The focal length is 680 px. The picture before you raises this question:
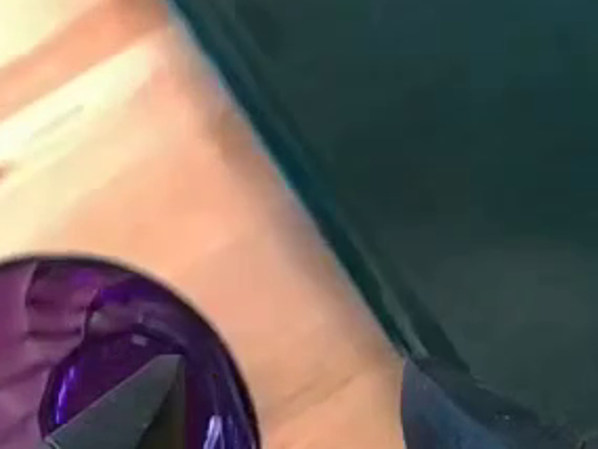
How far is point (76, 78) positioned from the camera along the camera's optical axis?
27.1cm

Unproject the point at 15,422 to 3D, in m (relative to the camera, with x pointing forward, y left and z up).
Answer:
(0.142, 0.063, -0.044)

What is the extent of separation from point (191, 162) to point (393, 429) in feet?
0.42

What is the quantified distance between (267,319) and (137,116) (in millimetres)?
96

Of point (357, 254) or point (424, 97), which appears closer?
point (357, 254)

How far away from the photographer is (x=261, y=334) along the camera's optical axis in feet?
0.85

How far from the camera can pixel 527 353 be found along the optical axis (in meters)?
0.26

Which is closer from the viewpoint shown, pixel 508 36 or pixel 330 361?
pixel 330 361

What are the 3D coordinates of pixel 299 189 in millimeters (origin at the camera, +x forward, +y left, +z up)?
(249, 1, 12)

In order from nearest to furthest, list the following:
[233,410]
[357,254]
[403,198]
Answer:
1. [233,410]
2. [357,254]
3. [403,198]

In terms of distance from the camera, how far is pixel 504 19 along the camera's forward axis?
0.29 meters

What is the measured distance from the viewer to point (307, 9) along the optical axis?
280 millimetres

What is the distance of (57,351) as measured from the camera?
0.475 ft

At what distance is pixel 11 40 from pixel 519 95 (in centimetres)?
20.5

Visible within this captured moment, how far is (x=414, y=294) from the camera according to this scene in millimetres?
262

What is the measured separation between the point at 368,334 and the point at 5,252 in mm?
144

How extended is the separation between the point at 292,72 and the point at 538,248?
0.12 meters

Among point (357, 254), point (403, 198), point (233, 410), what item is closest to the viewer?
point (233, 410)

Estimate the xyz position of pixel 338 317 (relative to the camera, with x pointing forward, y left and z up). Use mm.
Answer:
(261, -15, -36)

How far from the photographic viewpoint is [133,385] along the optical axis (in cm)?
8.9

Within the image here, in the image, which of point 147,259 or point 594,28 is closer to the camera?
point 147,259

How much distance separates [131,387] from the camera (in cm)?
8.9

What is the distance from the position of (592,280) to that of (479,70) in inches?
3.65
